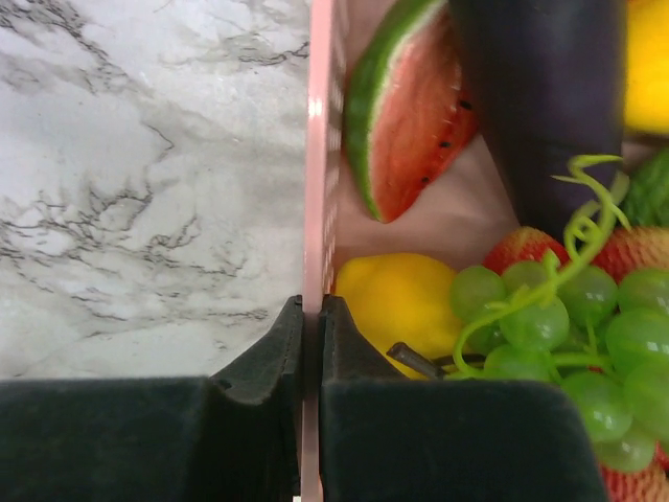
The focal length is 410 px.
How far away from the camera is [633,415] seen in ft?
0.405

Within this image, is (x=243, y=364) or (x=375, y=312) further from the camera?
(x=375, y=312)

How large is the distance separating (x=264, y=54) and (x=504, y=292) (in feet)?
0.474

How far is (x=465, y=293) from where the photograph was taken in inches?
6.08

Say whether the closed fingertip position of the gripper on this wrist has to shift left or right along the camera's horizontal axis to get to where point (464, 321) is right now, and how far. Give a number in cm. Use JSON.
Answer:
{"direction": "right", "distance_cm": 5.4}

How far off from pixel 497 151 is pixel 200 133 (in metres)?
0.132

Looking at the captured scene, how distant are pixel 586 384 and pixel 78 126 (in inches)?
9.18

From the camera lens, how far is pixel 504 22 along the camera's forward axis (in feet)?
0.411

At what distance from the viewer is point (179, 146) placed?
0.636 feet

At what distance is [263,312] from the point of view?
216 millimetres

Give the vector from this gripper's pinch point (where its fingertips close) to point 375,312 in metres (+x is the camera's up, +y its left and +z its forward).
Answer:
(-0.004, -0.021, 0.017)

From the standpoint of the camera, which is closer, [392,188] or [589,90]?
[589,90]

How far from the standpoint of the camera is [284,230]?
205 mm

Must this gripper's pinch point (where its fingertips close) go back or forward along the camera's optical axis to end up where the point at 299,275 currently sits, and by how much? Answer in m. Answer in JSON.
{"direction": "forward", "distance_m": 0.062}

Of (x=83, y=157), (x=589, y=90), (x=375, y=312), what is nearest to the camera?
(x=589, y=90)

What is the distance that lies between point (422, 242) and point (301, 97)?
0.089m

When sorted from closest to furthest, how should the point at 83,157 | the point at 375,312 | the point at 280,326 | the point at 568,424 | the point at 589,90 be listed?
the point at 568,424, the point at 280,326, the point at 589,90, the point at 375,312, the point at 83,157

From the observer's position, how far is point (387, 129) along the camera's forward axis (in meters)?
0.165

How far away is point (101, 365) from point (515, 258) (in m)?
0.218

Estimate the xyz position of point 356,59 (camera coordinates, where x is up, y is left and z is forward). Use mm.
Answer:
(85, -8, 177)

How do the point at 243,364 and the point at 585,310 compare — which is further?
the point at 585,310

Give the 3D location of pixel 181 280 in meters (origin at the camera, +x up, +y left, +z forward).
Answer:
(-0.014, 0.081, 0.211)

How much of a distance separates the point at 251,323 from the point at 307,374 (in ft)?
0.344

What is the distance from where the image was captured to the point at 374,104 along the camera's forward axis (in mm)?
160

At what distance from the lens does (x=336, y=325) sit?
112 millimetres

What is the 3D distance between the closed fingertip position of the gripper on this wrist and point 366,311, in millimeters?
26

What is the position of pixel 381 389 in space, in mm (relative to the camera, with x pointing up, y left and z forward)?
(-11, -3, 32)
